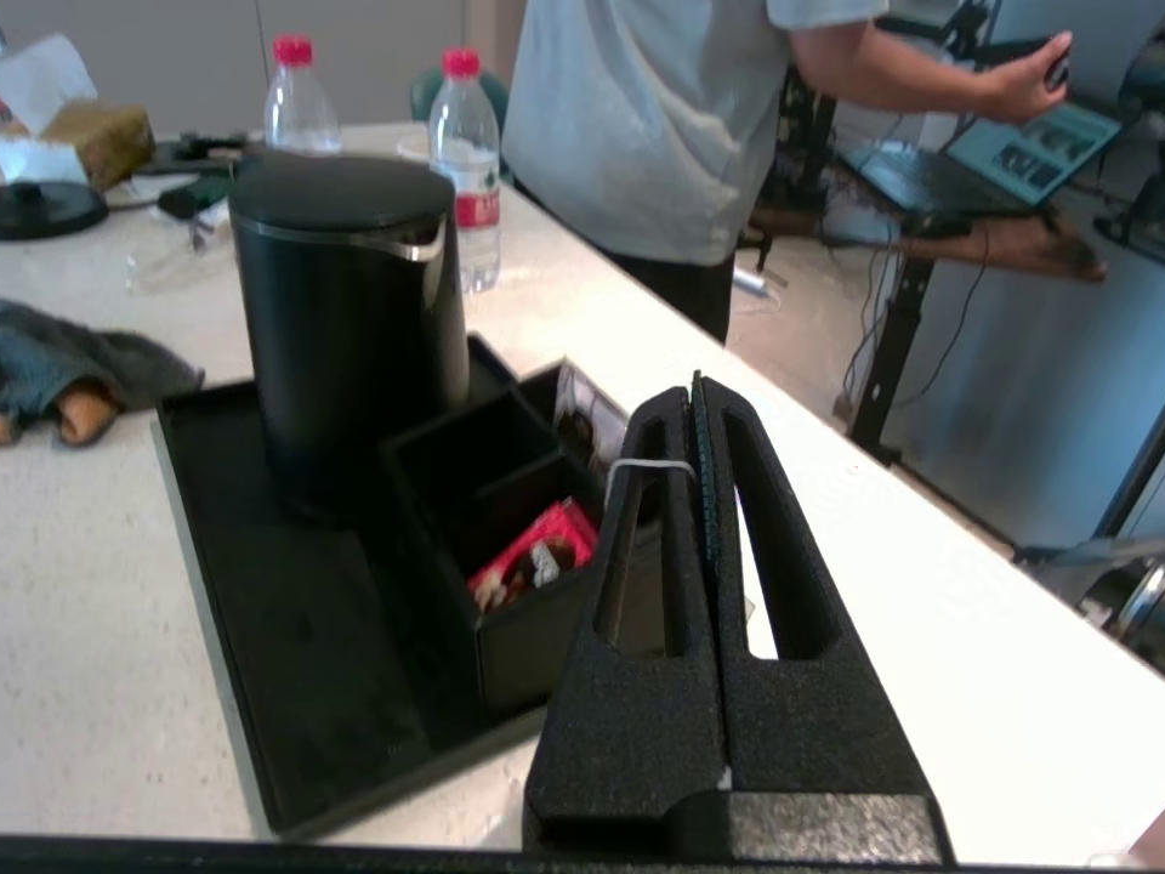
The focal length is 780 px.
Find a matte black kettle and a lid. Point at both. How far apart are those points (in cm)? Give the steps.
Matte black kettle: at (341, 220), depth ≈ 38.5 cm
Lid: at (28, 210), depth ≈ 79.3 cm
Offset across the image ≈ 49.0 cm
Depth offset = 79.3 - 38.5 = 40.8 cm
Straight-line distance = sqrt(offset across the image^2 + depth offset^2) = sqrt(49.0^2 + 40.8^2) = 63.8 cm
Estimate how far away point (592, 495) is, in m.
0.390
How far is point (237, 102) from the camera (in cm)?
188.6
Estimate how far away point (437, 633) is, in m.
0.394
